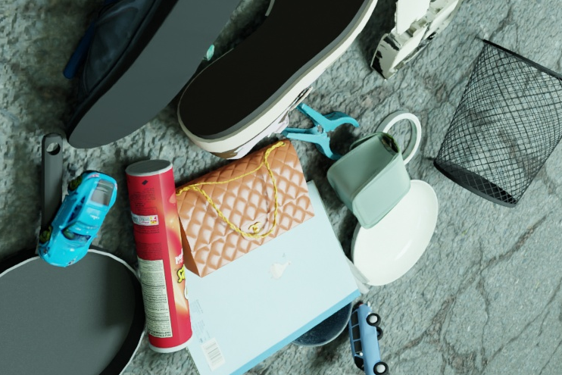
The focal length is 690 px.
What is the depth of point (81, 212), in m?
0.680
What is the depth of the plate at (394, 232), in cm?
109.3
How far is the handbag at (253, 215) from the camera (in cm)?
85.3
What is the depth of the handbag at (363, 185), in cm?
97.2
